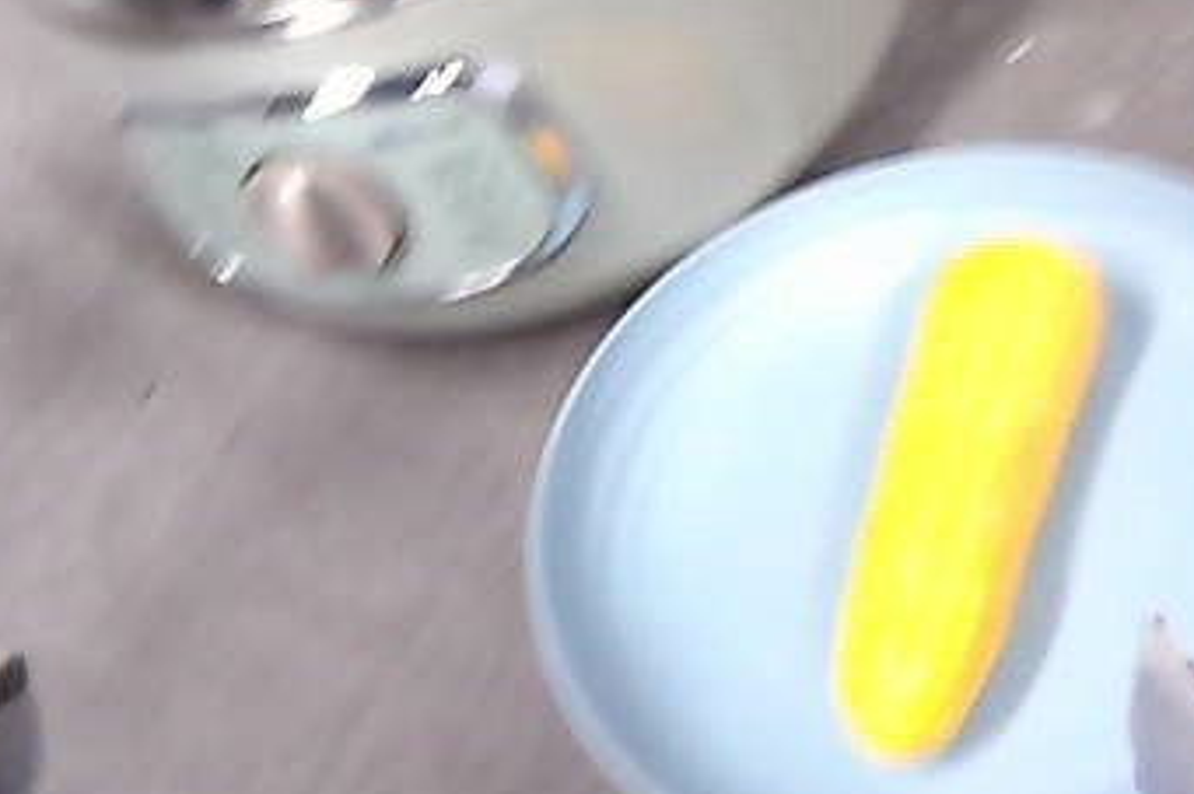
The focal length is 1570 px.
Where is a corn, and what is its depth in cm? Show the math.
Position in the image: (1003, 355)
Opposite edges: (874, 757), (1036, 244)
Apparent size = sqrt((1036 - 874)**2 + (757 - 244)**2) = 538 px
True size ~ 12.6 cm
Depth = focal length * true size / apparent size = 1570 * 12.6 / 538 = 36.8 cm
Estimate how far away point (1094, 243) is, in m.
0.399
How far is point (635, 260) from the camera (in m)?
0.419
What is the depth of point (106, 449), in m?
0.493
